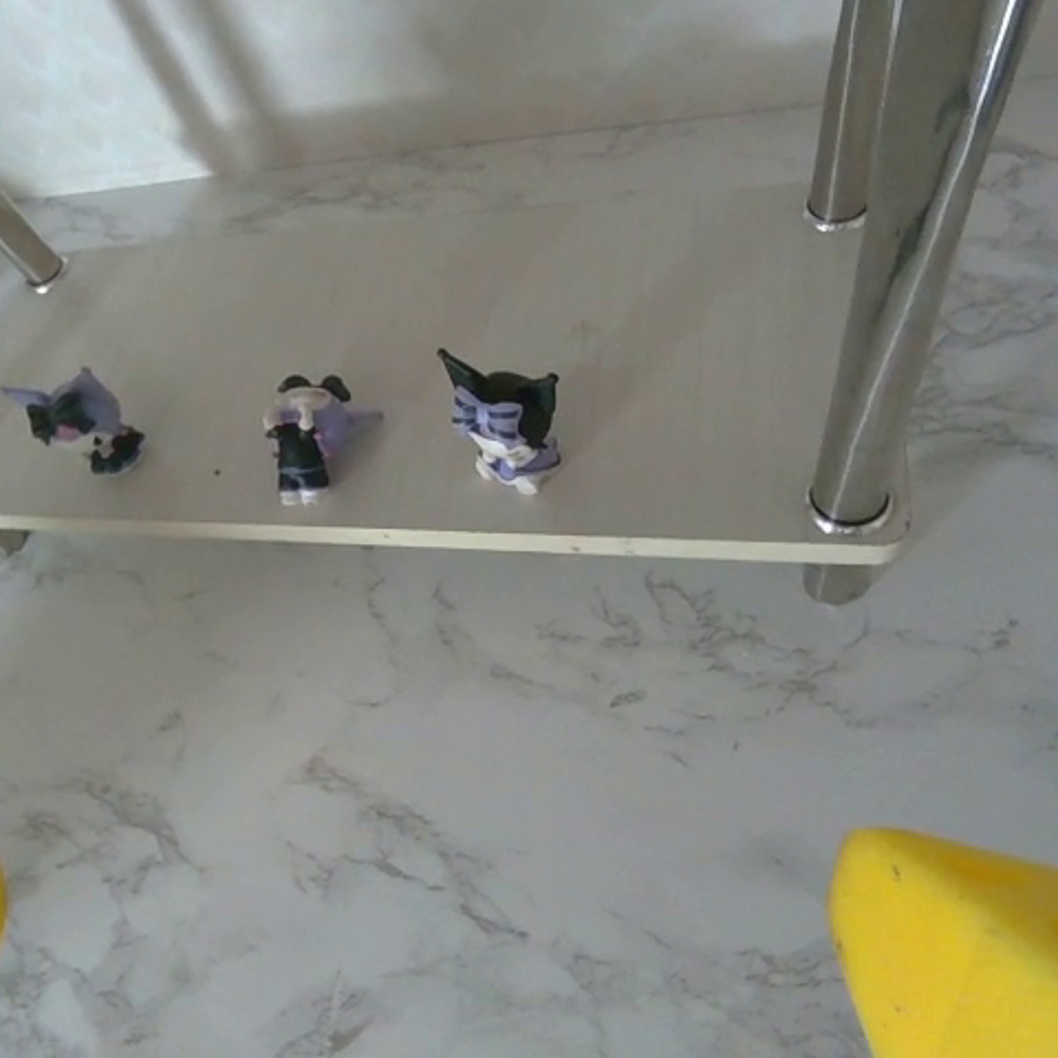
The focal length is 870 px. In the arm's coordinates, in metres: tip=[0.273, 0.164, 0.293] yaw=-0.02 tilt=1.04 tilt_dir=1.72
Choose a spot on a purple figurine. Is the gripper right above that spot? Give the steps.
Purple figurine: pixel (73, 417)
Spot straight below the gripper: (630, 1038)
Offset right in the image ≈ -0.210 m
Offset up in the image ≈ 0.244 m
Image right, in the arm's axes = (cos(yaw), sin(yaw)) = (cos(-0.02), sin(-0.02)) = (1.000, -0.020)
Image up, in the arm's axes = (-sin(yaw), cos(yaw)) = (0.020, 1.000)
Move = offset right × image right + offset up × image up = -0.210 × (1.000, -0.020) + 0.244 × (0.020, 1.000) = (-0.205, 0.248) m
Target = tip + move = (0.273, 0.164) + (-0.205, 0.248) = (0.068, 0.412) m
Length of the move = √((-0.205)² + 0.248²) = 0.322 m
Lined up (within 0.02 m)? 0.322 ≥ 0.02, so no
